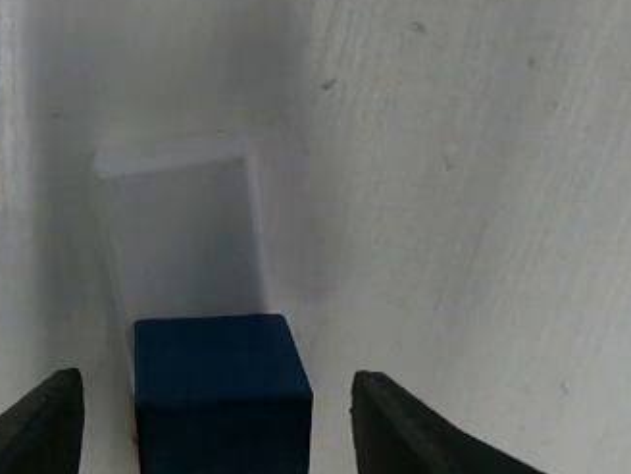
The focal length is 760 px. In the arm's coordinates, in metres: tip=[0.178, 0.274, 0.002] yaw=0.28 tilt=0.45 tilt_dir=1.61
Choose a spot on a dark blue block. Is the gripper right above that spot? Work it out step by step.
Dark blue block: at (224, 394)
Spot straight below the gripper: (225, 367)
Error right in the picture ≈ -0.002 m
Error up in the picture ≈ 0.009 m (as if seen from straight overhead; perspective puts the point's pixel below the landing spot)
Picture right, in the arm's axes = (cos(yaw), sin(yaw)) = (cos(0.28), sin(0.28)) = (0.961, 0.276)
Picture up, in the arm's axes = (-sin(yaw), cos(yaw)) = (-0.276, 0.961)
Move = error right × picture right + error up × picture up = -0.002 × (0.961, 0.276) + 0.009 × (-0.276, 0.961) = (-0.004, 0.008) m
Target = tip + move = (0.178, 0.274) + (-0.004, 0.008) = (0.174, 0.282) m
Distance to move = √((-0.004)² + 0.008²) = 0.009 m
Lined up (within 0.02 m)? 0.009 < 0.02, so yes
